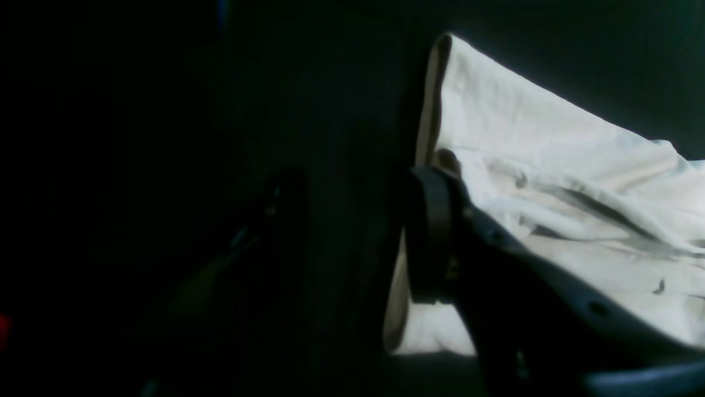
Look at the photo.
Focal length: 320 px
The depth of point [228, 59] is 150 millimetres.
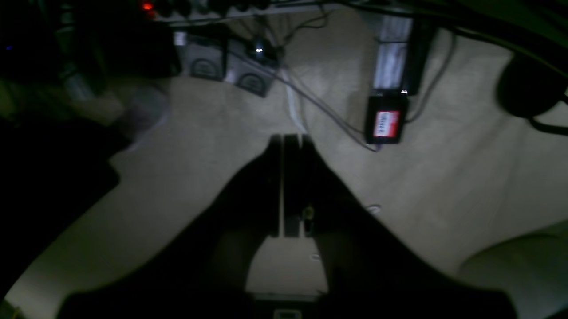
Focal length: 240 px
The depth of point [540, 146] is 608 millimetres.
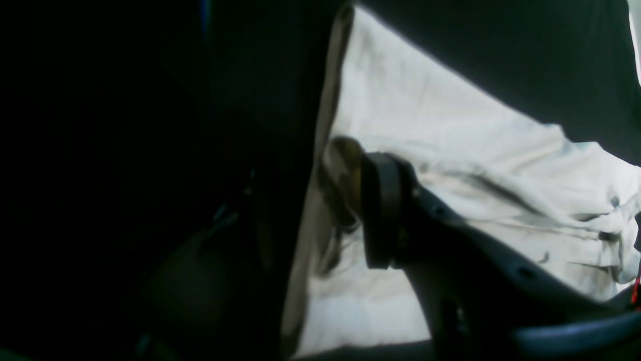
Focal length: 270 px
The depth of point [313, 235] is 120 millimetres.
